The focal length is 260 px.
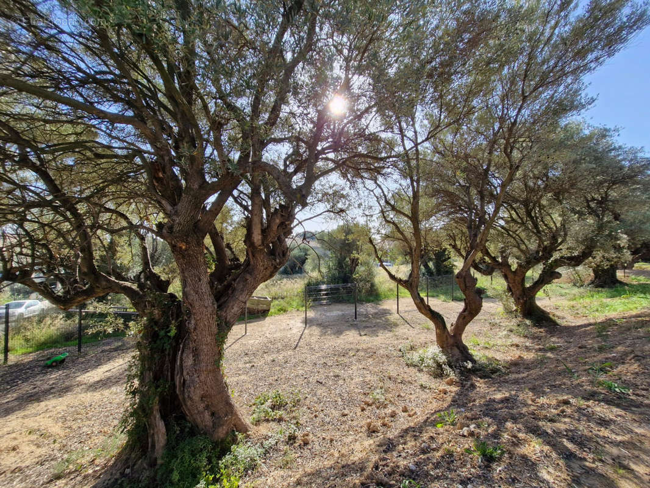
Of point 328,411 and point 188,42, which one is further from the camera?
point 328,411

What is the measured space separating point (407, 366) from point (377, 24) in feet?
18.9

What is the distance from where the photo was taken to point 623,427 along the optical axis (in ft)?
7.50

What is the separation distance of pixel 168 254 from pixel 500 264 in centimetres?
1231

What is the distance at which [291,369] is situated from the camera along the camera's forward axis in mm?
5625

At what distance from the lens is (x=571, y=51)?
426 centimetres

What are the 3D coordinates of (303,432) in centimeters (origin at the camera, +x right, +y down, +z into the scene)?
(-28, 242, 341)

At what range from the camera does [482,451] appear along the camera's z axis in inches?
85.6

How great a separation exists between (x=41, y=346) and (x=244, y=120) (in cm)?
1067

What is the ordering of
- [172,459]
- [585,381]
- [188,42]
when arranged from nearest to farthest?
1. [188,42]
2. [172,459]
3. [585,381]

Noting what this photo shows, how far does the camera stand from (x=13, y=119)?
284cm

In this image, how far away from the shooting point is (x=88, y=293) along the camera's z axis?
3.45m

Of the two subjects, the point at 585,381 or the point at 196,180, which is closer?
the point at 196,180

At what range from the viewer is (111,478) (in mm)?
2857

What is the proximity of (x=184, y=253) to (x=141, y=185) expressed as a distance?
64.4 inches

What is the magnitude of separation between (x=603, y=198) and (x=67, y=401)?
14147 mm

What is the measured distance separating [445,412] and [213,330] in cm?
302

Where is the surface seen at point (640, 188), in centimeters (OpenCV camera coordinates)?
(940, -166, 788)

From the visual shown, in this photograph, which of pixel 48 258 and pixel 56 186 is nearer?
pixel 56 186

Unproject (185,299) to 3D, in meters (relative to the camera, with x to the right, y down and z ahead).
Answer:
(-1.58, 0.63, 3.01)

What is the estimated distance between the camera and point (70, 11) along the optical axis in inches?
87.9

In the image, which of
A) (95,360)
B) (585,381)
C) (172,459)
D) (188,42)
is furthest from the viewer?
(95,360)

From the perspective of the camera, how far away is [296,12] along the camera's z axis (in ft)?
8.73
